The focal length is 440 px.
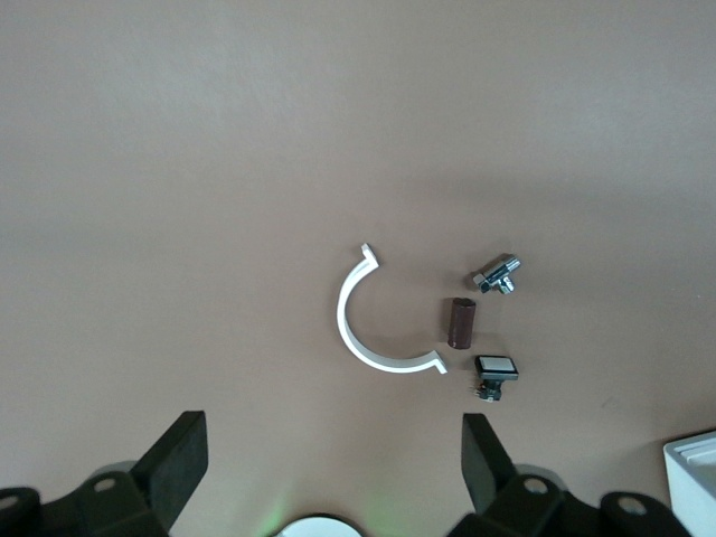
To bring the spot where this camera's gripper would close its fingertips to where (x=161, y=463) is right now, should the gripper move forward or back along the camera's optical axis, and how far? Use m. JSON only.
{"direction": "back", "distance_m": 0.048}

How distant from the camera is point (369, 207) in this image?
0.53 m

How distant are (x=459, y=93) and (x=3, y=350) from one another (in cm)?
68.8

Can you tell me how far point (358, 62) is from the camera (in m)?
0.47

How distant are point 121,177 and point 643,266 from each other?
658 mm

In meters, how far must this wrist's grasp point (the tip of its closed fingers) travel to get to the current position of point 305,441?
0.51

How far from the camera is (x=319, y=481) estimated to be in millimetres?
661

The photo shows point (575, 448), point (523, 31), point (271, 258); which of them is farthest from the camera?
point (575, 448)

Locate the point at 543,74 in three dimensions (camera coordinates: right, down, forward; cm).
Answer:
(20.1, -22.1, 47.7)

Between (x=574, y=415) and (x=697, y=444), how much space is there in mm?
172

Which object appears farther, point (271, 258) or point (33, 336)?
point (33, 336)

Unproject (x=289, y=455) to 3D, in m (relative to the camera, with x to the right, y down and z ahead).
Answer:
(-0.108, 0.273, 0.646)

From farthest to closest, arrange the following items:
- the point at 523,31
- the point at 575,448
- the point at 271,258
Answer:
the point at 575,448 → the point at 271,258 → the point at 523,31

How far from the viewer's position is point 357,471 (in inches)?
25.75

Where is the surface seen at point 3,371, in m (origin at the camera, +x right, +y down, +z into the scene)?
(-0.503, 0.139, 0.605)

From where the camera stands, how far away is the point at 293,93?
487 mm

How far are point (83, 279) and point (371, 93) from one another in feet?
1.43

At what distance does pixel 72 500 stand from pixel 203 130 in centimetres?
46.8

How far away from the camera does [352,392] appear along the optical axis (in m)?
0.61

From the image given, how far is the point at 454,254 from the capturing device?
0.55 m

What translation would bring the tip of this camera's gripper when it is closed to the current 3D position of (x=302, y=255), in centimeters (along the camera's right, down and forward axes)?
(-6.4, -8.4, 38.3)

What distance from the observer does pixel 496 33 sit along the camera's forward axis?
465mm

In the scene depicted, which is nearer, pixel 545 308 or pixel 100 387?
pixel 545 308

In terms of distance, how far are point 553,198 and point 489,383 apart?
25.1 centimetres

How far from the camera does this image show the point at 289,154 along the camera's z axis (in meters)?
0.51

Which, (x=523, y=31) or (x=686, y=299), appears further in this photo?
(x=686, y=299)

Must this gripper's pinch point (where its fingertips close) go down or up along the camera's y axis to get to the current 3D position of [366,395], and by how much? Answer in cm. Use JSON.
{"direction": "down", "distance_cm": 11.0}
